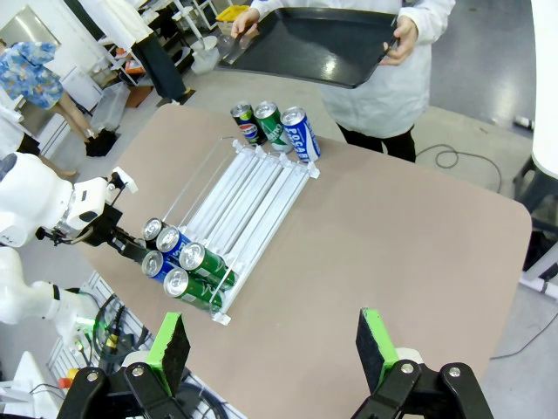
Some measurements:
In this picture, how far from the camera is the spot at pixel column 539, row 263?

96.0 centimeters.

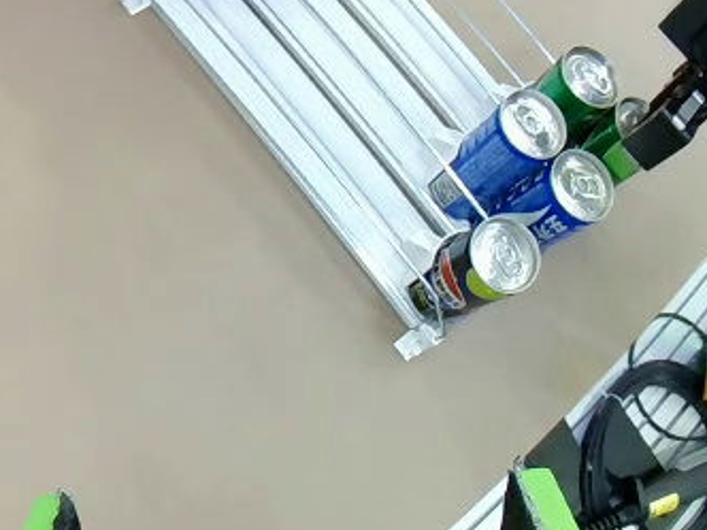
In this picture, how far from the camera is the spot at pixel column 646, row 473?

79.4 centimeters.

